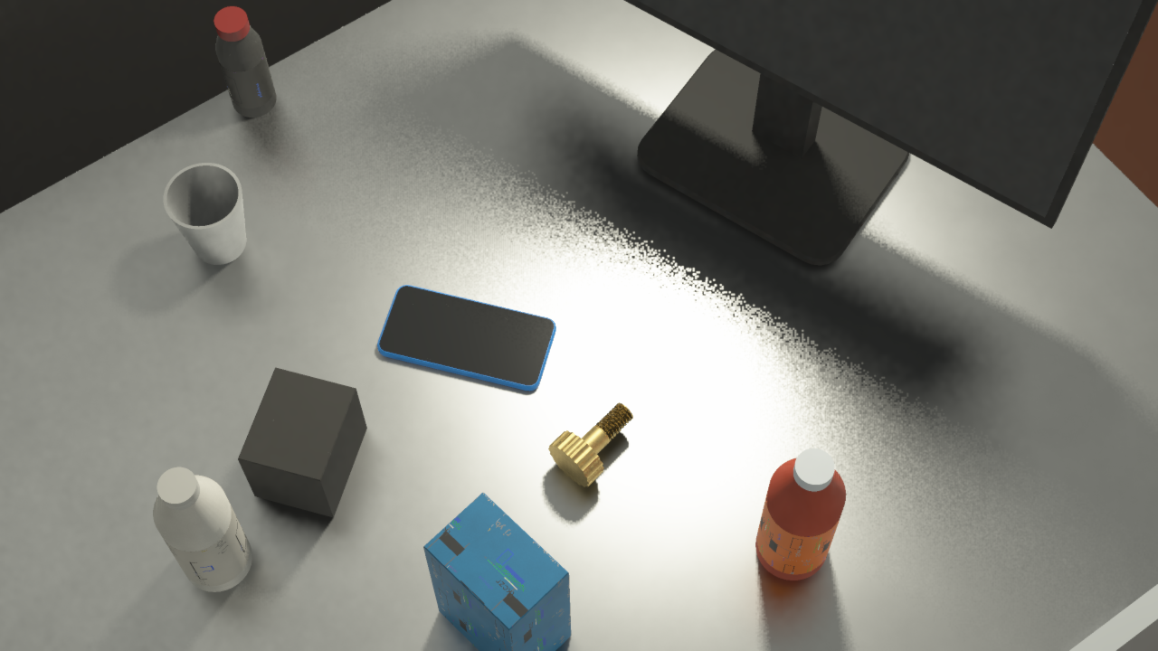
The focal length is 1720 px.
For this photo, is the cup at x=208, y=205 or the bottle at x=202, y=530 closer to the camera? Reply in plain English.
The bottle, by the look of it.
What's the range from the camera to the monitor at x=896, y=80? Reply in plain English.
It's roughly 1.43 meters from the lens.
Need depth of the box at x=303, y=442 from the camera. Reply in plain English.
Somewhere near 1.41 meters.
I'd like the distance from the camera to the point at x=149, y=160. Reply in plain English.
Somewhere near 1.63 meters.
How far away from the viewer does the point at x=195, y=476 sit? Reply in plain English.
The depth is 1.35 meters.
